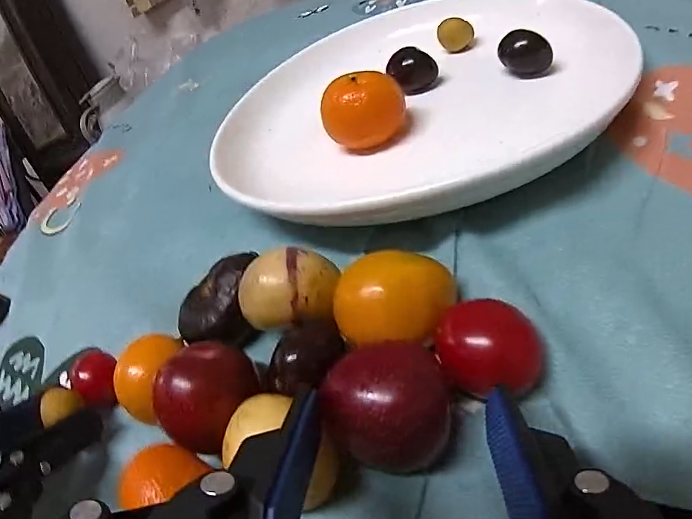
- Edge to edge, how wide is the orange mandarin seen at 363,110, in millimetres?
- About 45 mm.
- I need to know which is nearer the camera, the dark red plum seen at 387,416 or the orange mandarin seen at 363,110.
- The dark red plum.
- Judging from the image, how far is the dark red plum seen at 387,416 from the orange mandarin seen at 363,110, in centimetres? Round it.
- About 16 cm.
